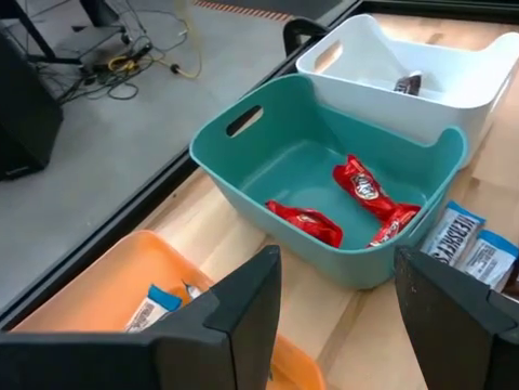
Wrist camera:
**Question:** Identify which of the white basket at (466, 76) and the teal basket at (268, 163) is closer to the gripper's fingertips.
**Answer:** The teal basket.

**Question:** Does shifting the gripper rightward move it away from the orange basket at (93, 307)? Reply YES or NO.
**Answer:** YES.

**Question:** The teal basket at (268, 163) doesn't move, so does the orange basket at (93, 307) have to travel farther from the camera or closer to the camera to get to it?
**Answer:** Farther.

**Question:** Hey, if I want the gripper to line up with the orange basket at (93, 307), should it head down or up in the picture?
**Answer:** Down.

